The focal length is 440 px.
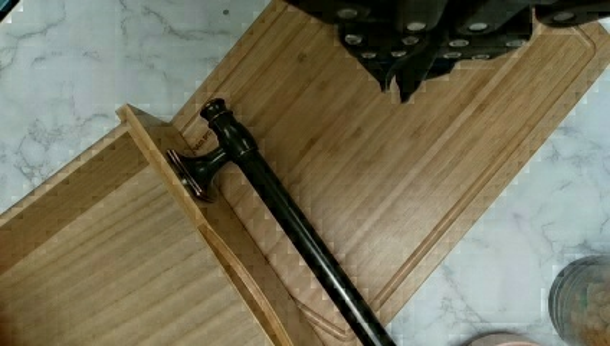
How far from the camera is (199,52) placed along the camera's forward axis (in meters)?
0.487

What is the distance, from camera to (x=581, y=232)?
1.395 feet

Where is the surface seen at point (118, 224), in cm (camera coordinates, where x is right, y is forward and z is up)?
(-19.1, 44.1, -5.5)

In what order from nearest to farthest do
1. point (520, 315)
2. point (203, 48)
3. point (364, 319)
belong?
point (364, 319)
point (520, 315)
point (203, 48)

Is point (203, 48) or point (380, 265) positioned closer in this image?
point (380, 265)

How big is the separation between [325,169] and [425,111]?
112 mm

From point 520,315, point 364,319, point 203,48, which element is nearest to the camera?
point 364,319

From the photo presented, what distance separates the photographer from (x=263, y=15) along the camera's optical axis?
0.464 metres

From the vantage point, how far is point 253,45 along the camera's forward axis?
0.462 meters

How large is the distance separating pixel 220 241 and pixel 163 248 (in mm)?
114

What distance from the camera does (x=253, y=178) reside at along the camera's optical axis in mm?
379

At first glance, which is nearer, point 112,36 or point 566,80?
point 566,80

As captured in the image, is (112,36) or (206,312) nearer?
(206,312)

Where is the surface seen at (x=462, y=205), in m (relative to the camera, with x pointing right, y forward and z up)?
(0.143, 0.422, -0.035)

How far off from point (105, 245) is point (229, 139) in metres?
0.180

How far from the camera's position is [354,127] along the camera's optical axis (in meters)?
0.441

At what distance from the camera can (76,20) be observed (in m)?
0.507

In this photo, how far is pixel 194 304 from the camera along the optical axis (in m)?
0.425

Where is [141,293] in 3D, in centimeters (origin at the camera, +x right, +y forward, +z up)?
(-16.5, 43.2, -12.1)

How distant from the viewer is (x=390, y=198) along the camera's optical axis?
16.91 inches

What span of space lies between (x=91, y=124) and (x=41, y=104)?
66 mm

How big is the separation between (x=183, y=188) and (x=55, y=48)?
11.37 inches

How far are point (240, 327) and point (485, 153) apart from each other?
0.932 feet
